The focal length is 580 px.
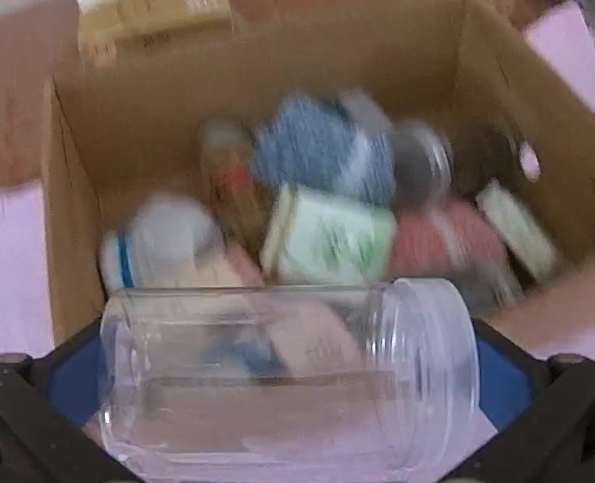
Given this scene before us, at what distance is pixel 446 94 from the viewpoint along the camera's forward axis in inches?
17.02

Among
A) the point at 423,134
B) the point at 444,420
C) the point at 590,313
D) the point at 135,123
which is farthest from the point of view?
the point at 135,123

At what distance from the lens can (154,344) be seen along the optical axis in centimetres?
12.4

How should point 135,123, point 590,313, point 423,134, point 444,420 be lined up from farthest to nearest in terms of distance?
point 135,123, point 423,134, point 590,313, point 444,420

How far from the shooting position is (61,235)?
258 mm

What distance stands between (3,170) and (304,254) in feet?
0.896

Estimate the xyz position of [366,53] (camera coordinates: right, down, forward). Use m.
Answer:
(0.047, -0.126, 0.377)

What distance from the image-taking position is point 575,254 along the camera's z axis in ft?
1.117

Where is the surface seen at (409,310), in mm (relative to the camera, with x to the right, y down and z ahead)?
(24, 15, 126)

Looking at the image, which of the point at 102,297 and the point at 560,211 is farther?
the point at 560,211

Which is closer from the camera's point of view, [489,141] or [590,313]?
[590,313]

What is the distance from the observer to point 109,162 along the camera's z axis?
0.377 m

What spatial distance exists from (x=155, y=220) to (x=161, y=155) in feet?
0.231

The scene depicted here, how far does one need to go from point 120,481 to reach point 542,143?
344 millimetres

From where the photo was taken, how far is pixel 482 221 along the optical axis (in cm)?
33.9

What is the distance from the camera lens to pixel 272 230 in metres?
0.308

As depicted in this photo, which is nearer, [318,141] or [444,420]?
[444,420]

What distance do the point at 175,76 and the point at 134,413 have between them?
0.864 ft

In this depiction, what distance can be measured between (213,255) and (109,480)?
0.260 metres

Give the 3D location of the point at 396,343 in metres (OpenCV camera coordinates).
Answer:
(0.021, 0.022, 0.123)

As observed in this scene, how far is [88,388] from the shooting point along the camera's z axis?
0.119 m

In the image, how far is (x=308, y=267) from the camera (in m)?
0.306

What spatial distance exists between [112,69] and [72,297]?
0.150 metres
